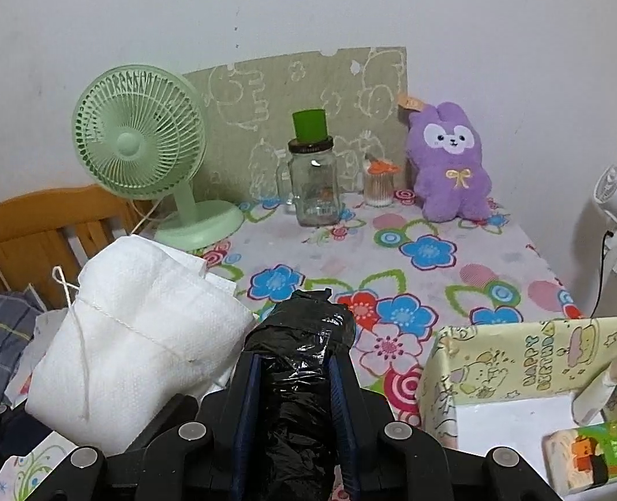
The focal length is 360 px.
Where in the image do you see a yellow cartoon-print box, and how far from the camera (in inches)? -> <550, 358>, 8.9 inches
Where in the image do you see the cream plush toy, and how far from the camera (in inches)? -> No cream plush toy in view, so I can't say.
